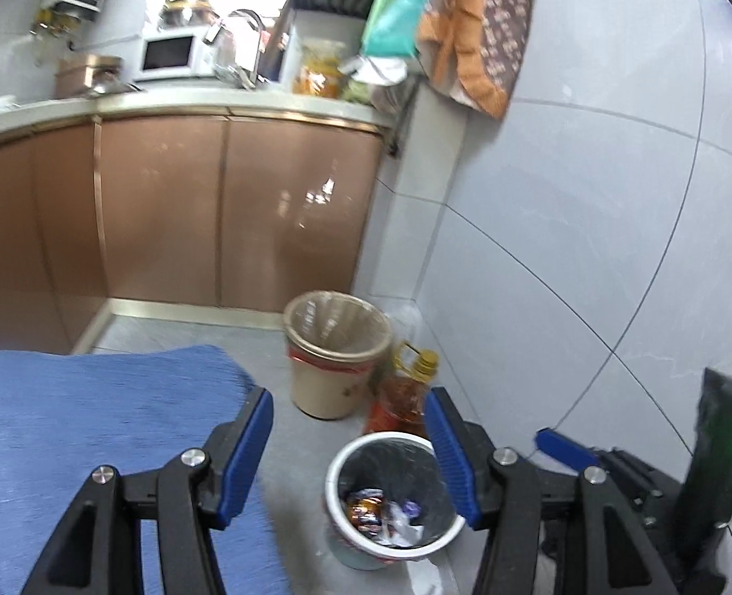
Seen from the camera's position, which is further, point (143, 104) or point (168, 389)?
point (143, 104)

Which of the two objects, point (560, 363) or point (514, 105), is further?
point (514, 105)

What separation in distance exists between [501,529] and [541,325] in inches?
19.35

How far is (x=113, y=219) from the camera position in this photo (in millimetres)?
796

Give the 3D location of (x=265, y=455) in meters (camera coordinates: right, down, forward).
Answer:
(-0.252, 0.400, 0.728)

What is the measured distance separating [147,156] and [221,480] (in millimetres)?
1013

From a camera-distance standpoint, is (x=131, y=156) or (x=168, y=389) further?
(x=131, y=156)

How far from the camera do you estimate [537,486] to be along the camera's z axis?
6.2 cm

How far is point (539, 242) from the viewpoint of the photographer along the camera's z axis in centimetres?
48.4

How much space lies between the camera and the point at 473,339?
25.68 inches

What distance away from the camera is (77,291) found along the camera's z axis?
704mm

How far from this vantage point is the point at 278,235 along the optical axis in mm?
965

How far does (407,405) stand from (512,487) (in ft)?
2.148

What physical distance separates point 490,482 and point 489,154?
0.702 meters

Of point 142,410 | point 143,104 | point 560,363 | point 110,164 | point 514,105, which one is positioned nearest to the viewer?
point 142,410

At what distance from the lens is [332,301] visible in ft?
3.017

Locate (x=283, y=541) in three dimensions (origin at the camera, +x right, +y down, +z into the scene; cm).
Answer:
(-17.3, 52.7, 54.2)

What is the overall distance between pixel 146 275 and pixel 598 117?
1260 millimetres

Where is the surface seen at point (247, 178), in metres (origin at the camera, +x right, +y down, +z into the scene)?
(-0.338, -0.347, 0.851)

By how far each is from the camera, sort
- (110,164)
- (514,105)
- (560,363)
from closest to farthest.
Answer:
(560,363), (514,105), (110,164)

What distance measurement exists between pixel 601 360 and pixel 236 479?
1.466 ft

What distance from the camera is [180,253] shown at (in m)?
0.919

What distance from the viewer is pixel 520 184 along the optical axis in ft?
1.745
